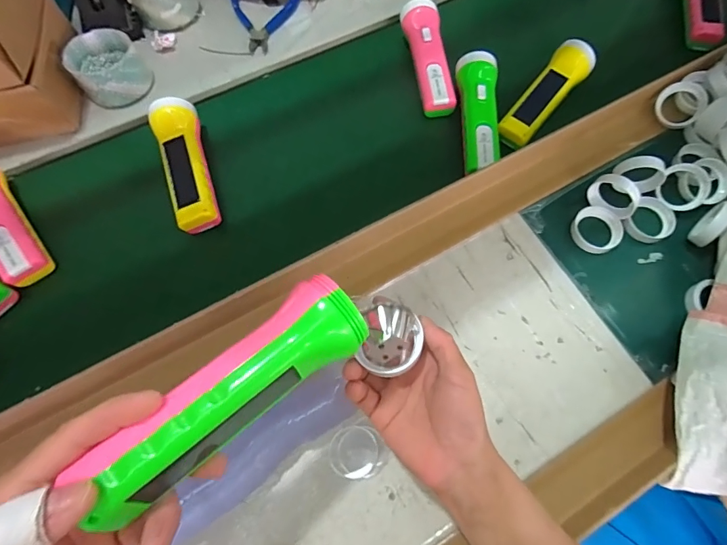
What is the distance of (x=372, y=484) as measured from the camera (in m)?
0.387

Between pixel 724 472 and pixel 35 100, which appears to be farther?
pixel 35 100

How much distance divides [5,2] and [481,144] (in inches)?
21.27

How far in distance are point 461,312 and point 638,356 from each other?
19.2cm

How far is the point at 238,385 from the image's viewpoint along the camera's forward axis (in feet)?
0.722

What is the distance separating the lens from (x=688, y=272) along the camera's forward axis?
0.438 meters

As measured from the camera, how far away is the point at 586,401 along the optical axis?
0.395 m

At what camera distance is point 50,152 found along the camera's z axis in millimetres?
569

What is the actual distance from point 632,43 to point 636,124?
0.797 ft

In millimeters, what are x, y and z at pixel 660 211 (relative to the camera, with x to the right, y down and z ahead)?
(352, -72, 458)

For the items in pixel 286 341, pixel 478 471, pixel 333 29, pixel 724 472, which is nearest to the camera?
pixel 286 341

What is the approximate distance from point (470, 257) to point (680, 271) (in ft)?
0.793

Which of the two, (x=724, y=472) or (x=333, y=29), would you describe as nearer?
(x=724, y=472)

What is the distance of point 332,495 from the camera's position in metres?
0.387

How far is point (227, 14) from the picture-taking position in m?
0.640

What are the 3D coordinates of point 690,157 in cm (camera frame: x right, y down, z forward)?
(40.8, -14.2, 47.8)

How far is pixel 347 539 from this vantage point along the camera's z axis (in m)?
0.375

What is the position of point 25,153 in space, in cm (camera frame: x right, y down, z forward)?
(-41.7, -14.8, 56.8)

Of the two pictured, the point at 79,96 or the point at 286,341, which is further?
the point at 79,96

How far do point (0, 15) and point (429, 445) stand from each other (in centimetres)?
60.2

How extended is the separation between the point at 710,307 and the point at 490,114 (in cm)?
32.4

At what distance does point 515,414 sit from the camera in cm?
39.8

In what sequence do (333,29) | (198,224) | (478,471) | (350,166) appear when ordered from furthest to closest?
(333,29)
(350,166)
(198,224)
(478,471)
